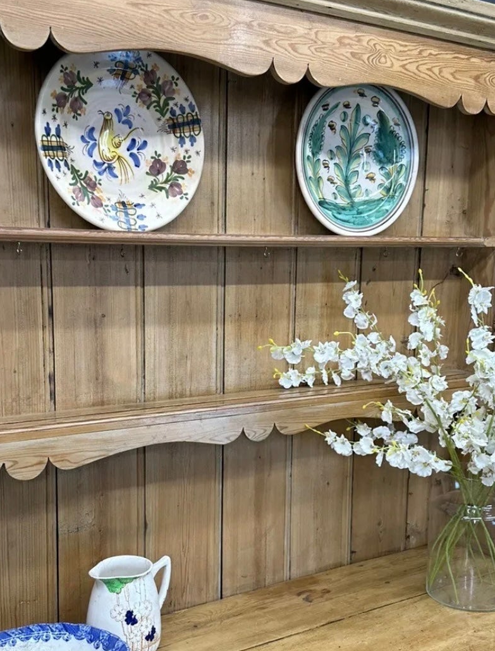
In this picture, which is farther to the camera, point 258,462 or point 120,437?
point 258,462

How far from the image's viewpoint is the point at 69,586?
135 centimetres

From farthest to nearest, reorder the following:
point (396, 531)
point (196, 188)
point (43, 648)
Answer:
1. point (396, 531)
2. point (196, 188)
3. point (43, 648)

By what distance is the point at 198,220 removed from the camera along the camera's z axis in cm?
143

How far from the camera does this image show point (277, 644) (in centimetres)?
134

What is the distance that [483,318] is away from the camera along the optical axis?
176cm

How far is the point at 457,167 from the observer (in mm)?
1750

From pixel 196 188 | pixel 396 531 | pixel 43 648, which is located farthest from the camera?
pixel 396 531

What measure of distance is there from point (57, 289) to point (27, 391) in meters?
0.18

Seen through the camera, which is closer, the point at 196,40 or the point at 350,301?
the point at 196,40

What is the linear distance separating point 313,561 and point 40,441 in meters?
0.74

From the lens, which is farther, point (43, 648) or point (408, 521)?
point (408, 521)

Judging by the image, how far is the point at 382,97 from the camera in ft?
5.26

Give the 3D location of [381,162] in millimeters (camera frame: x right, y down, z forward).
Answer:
(269, -326, 1614)

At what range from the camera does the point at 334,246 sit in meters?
1.51

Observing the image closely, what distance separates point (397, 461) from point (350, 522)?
1.20 feet

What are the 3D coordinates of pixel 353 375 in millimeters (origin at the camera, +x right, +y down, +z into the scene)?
(217, 103, 1628)

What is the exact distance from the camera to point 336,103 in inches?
60.6

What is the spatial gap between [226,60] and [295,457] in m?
0.78

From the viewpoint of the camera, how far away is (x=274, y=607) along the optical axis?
4.86ft

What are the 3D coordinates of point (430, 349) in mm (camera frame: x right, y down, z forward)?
(393, 54, 1710)

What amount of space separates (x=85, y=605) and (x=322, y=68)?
3.31 ft

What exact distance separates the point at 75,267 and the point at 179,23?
0.42 meters
